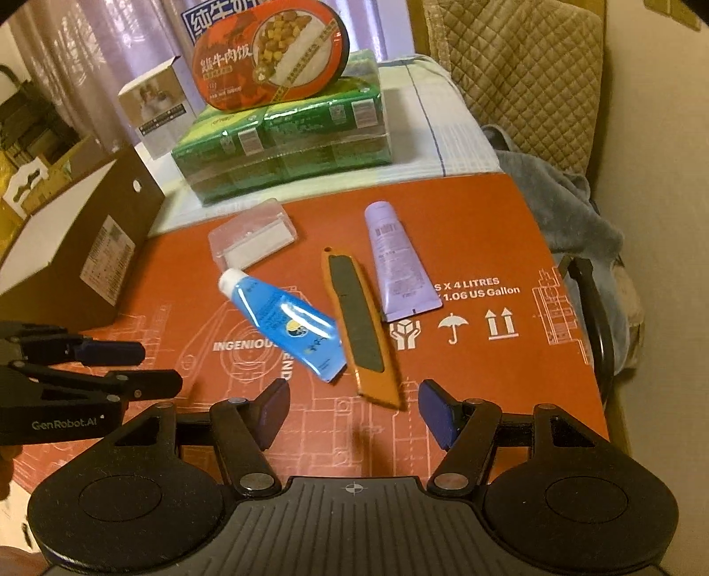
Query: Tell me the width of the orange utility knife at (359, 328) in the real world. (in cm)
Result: 3.1 cm
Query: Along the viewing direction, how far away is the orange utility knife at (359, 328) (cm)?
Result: 23.3 cm
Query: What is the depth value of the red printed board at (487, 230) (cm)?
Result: 28.5 cm
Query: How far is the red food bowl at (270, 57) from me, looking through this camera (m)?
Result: 0.287 m
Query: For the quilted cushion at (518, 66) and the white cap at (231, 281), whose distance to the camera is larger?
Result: the quilted cushion
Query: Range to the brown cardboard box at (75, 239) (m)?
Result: 0.271 m
